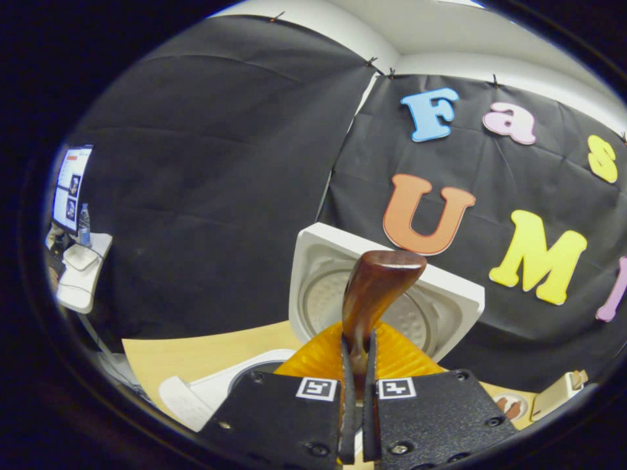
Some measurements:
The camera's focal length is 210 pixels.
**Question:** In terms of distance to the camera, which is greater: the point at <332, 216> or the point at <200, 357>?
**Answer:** point at <332, 216>

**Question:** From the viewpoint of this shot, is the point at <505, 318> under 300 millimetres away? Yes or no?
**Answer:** no

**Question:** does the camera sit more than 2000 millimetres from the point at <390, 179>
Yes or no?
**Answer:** no

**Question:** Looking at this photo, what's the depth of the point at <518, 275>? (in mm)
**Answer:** 427

